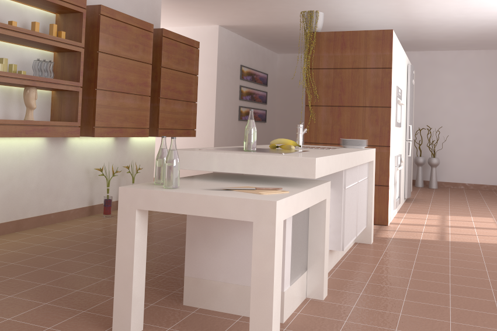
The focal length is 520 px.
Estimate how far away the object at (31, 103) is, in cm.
411.5
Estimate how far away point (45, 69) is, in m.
4.215
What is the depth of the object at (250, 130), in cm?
285.2
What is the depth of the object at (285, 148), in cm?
336.9
